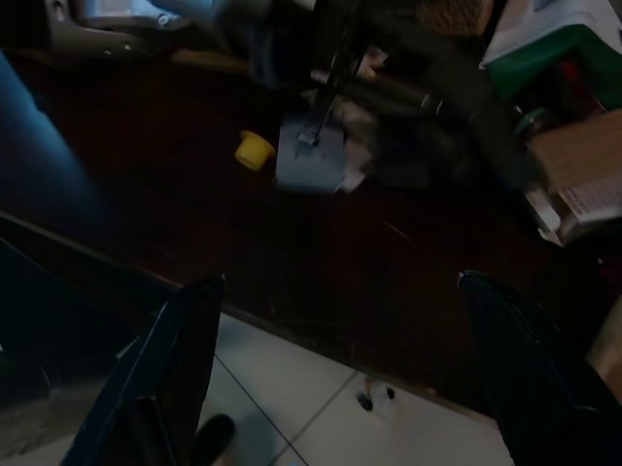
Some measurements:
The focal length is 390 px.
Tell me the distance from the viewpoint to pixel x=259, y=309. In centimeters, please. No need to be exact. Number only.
23
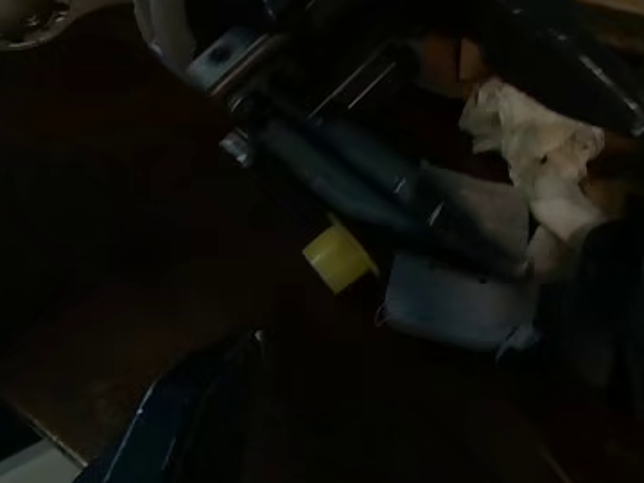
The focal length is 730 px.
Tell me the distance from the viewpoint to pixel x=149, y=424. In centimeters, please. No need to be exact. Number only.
8
